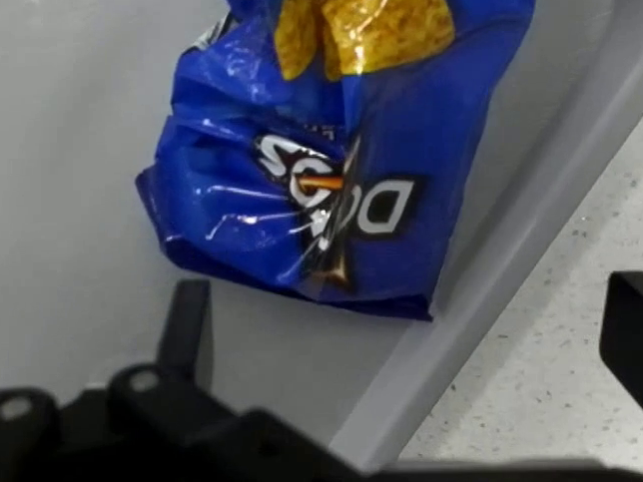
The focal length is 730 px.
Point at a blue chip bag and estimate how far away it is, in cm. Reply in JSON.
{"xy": [302, 182], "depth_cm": 21.8}
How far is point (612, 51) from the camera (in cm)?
24.0
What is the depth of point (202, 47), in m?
0.222
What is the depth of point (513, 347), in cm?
29.2
